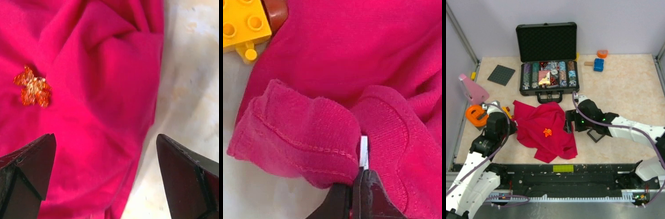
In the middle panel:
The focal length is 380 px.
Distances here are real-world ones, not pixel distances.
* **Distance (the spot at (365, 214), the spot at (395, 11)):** 20.4 cm
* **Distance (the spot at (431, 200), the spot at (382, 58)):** 10.3 cm
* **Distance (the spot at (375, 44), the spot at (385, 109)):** 7.2 cm
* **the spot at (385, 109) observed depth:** 21.2 cm
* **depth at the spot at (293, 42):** 25.1 cm
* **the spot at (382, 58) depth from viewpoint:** 26.9 cm
